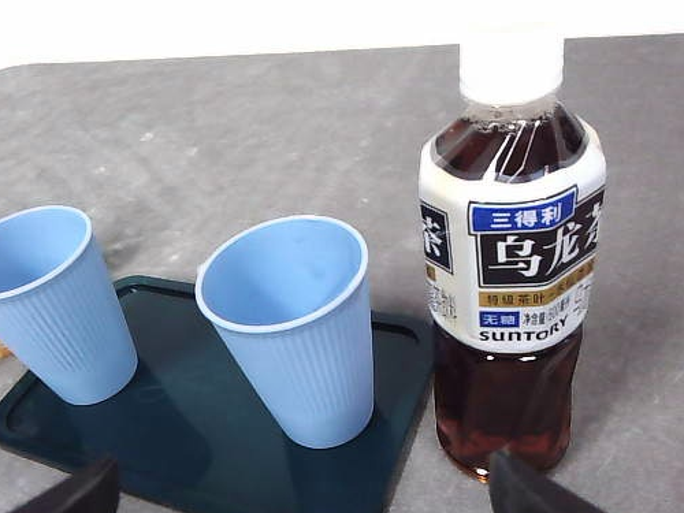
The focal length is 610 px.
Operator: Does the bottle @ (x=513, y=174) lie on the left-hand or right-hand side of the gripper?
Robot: right
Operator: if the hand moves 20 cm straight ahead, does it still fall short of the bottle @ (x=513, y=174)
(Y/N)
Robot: N
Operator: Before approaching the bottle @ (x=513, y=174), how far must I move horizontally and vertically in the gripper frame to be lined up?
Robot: 6.5 cm right; 4.6 cm up
